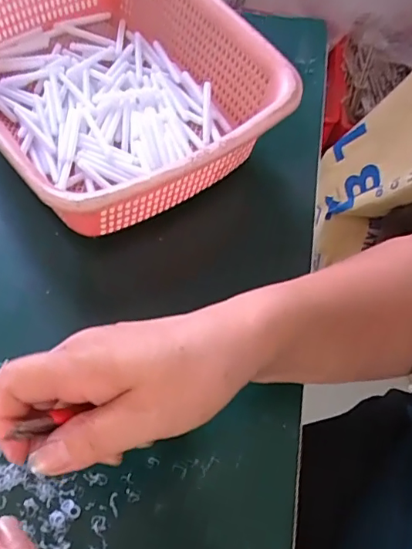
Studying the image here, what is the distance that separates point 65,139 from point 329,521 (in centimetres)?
38.4

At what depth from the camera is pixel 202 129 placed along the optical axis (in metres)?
0.457

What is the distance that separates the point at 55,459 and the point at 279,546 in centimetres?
15.9

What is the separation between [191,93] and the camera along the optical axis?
471 mm

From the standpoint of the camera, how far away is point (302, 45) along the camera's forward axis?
0.529m

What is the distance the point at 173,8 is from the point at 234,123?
112 mm

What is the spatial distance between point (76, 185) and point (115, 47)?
158 mm

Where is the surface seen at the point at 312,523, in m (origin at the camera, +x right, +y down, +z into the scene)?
(0.088, 0.210, 0.415)

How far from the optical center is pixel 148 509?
29.7 cm

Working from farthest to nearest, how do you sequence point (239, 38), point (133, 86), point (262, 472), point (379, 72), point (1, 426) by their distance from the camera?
point (379, 72)
point (133, 86)
point (239, 38)
point (262, 472)
point (1, 426)

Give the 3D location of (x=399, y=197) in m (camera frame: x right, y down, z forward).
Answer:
(0.364, -0.139, 1.054)

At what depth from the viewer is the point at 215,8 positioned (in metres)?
0.431

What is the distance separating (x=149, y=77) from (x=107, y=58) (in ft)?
0.159

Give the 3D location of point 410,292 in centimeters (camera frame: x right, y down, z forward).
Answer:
(12.8, 1.4, 34.3)

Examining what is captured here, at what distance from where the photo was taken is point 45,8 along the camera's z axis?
497 millimetres

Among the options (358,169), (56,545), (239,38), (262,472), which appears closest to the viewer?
(56,545)

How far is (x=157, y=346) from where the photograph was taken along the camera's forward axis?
0.233 metres

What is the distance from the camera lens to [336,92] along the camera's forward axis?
1.411 meters

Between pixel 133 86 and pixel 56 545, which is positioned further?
pixel 133 86

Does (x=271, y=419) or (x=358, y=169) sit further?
(x=358, y=169)

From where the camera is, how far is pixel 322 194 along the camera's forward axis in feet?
4.319

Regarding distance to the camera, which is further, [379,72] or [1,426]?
[379,72]

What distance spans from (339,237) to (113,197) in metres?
0.935
